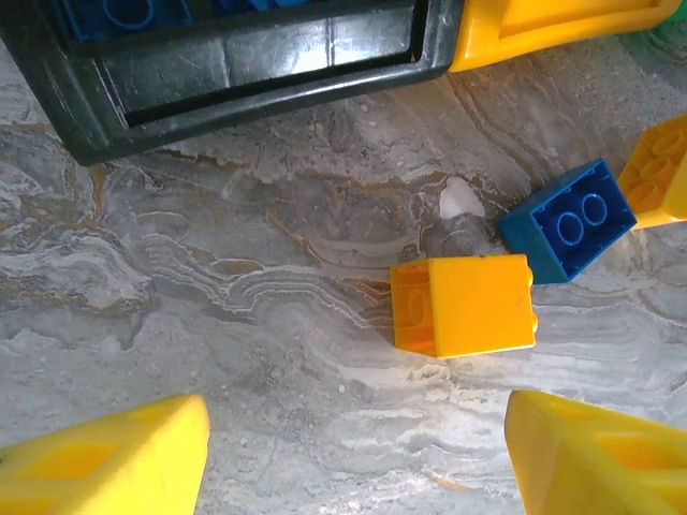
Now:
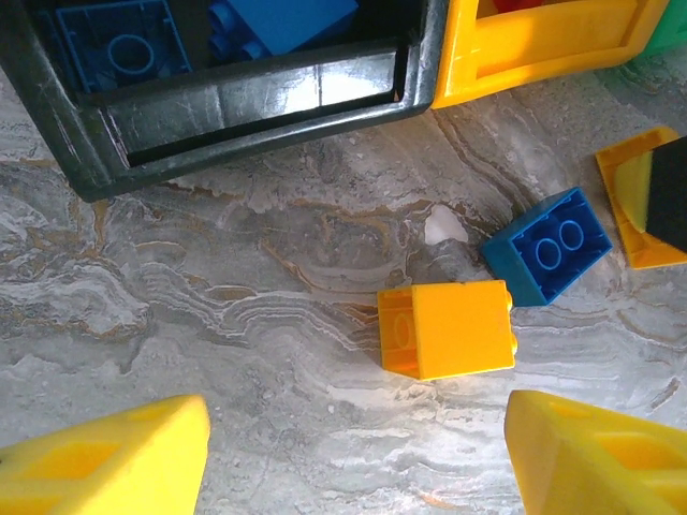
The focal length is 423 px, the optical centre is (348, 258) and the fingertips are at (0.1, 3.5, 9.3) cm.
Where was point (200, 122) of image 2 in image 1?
[203, 80]
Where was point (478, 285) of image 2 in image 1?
[498, 260]
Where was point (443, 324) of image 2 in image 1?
[461, 300]
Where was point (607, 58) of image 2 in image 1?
[635, 20]
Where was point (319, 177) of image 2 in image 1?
[329, 146]
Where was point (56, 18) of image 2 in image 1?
out of view
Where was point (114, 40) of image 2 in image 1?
out of view
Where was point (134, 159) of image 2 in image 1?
[133, 119]
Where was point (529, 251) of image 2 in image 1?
[550, 225]
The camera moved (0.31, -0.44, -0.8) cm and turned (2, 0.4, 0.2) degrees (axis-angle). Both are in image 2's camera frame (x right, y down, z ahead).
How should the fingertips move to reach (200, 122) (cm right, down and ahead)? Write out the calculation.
In image 1: (203, 80)
Lens distortion: small
Without the rotation = (203, 80) rotated by (-2, -0.4, -0.2) degrees = (201, 97)
Parallax in y = 97 - 122 = -25 px
Pixels from centre = 97 - 258 = -161 px
Depth = (focal length × move down - pixels from centre × move ahead) / parallax = (423 × (-0.44) - (-161) × (-0.8)) / (-25) = (-186.12 - 128.8) / (-25) = -314.92 / (-25) = 12.6 cm
Right of the camera = (x - centre x) × depth / focal length = (200 - 348) × 12.6 / 423 = -4.4 cm
Down from the camera = (y - centre y) × depth / focal length = (122 - 258) × 12.6 / 423 = -4.1 cm
Offset = (right, down, depth) - fingertips = (-4.4, -4.1, 12.6) - (0.1, 3.5, 9.3) = (-4.5, -7.6, 3.3) cm
Between the fingers? no
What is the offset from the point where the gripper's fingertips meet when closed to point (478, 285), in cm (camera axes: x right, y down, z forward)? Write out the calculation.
In image 1: (498, 260)
Lens distortion: small
Without the rotation = (498, 260) rotated by (-2, -0.4, -0.2) degrees = (495, 274)
Parallax in x = 495 - 478 = 17 px
Pixels from centre = 495 - 348 = 147 px
Depth = (focal length × move right - pixels from centre × move ahead) / parallax = (423 × 0.31 - 147 × (-0.8)) / 17 = (131.13 - (-117.6)) / 17 = 248.73 / 17 = 14.6 cm
Right of the camera = (x - centre x) × depth / focal length = (478 - 348) × 14.6 / 423 = 4.5 cm
Down from the camera = (y - centre y) × depth / focal length = (285 - 258) × 14.6 / 423 = 0.9 cm
Offset = (right, down, depth) - fingertips = (4.5, 0.9, 14.6) - (0.1, 3.5, 9.3) = (4.4, -2.6, 5.3) cm
Between the fingers? no
